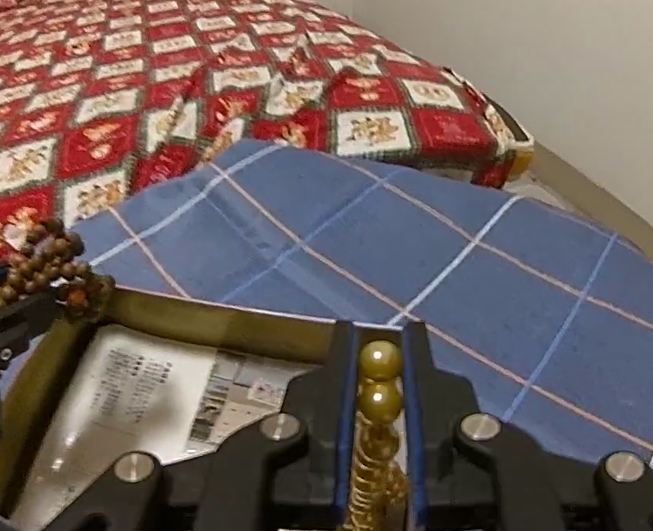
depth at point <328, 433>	76 mm.
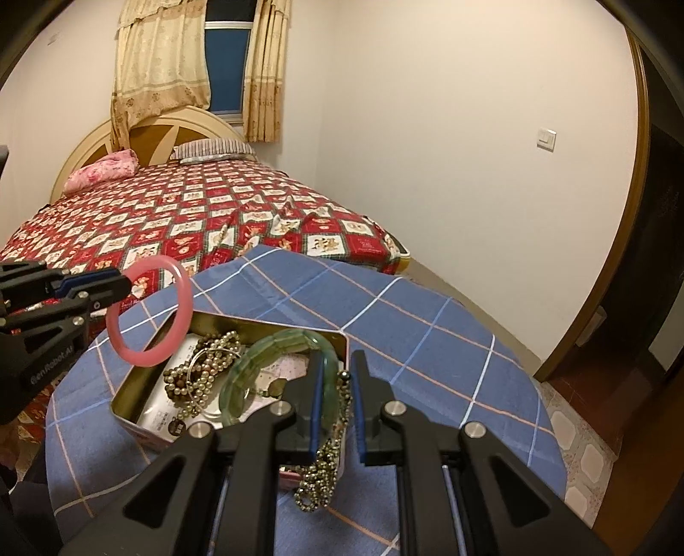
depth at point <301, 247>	517 mm.
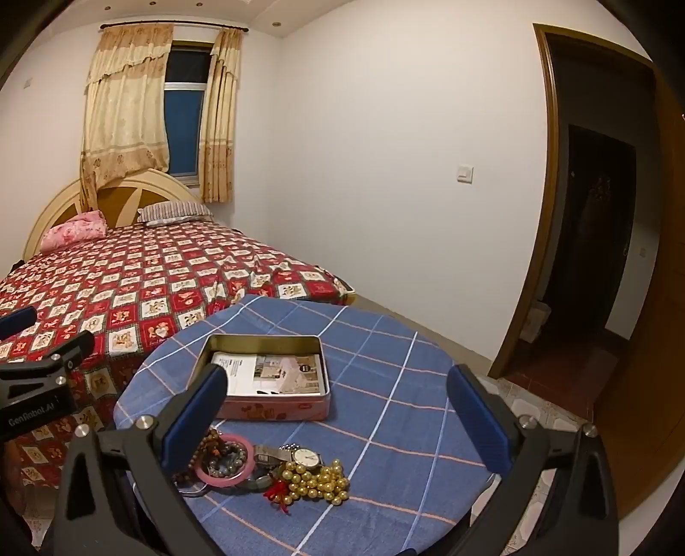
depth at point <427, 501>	210 mm.
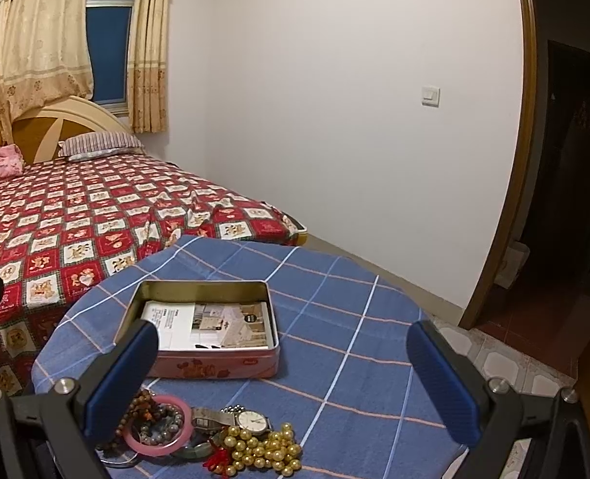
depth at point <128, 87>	1876 mm.
